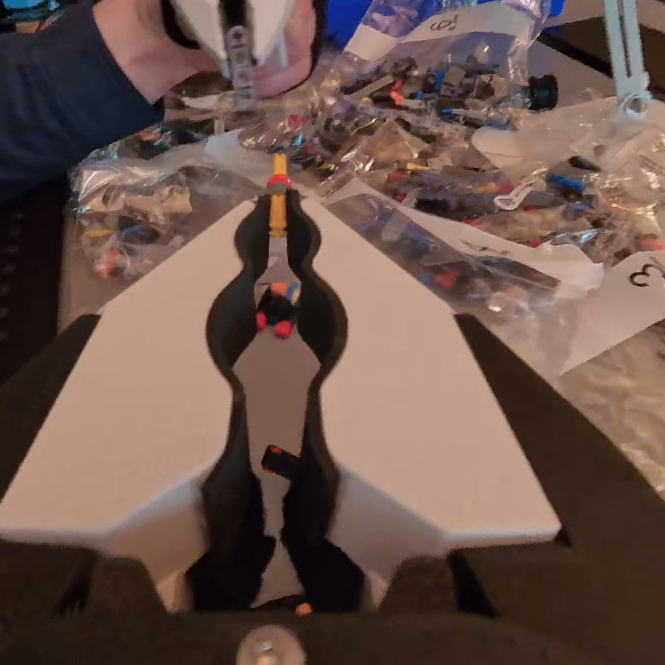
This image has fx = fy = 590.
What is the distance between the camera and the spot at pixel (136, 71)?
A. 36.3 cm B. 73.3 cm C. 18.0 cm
A
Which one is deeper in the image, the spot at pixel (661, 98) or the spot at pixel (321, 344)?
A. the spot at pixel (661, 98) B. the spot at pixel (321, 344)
A
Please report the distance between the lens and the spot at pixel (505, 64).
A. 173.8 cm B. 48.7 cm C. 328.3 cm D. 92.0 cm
B
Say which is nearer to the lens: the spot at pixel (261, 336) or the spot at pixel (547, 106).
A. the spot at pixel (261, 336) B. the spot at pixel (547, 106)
A
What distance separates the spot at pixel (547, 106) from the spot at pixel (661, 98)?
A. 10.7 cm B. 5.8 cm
A
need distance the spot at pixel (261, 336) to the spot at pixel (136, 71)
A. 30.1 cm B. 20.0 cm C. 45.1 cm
B
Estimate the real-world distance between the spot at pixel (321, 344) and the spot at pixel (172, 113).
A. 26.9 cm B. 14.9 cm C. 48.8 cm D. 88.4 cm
C
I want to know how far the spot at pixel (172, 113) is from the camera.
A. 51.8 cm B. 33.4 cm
A
